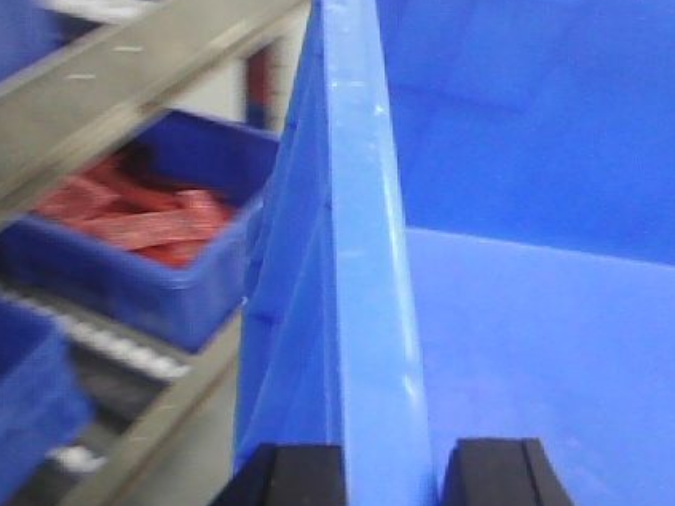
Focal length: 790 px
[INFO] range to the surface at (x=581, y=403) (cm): 35
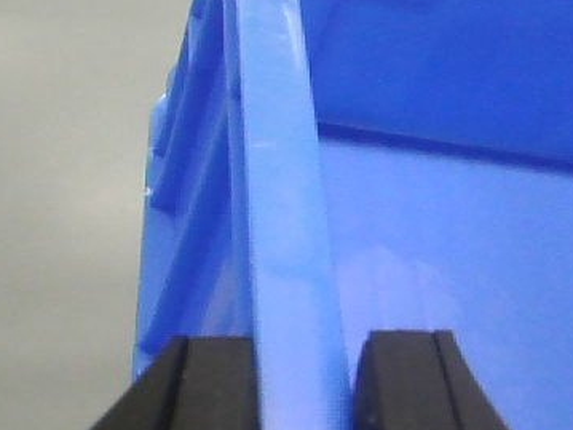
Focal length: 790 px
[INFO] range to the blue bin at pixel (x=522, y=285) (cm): 37
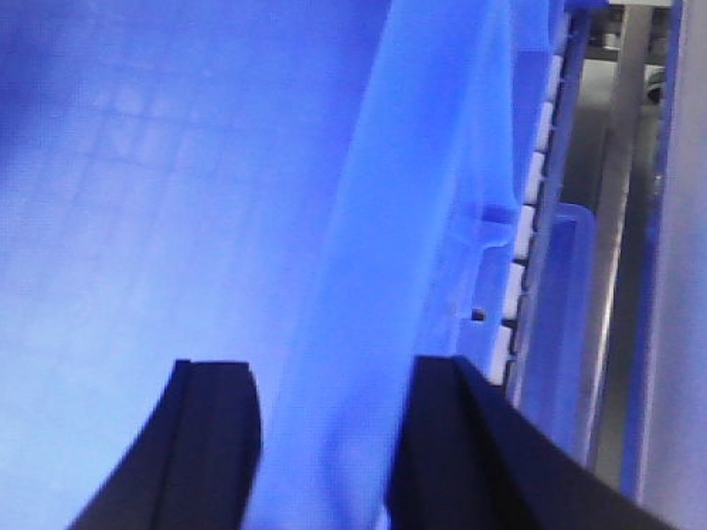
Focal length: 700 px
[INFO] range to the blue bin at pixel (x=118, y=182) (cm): 29
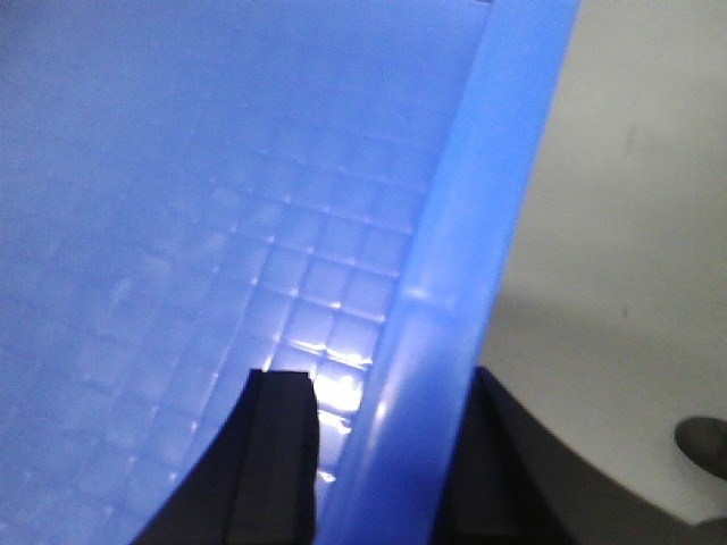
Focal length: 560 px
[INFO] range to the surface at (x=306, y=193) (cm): 27
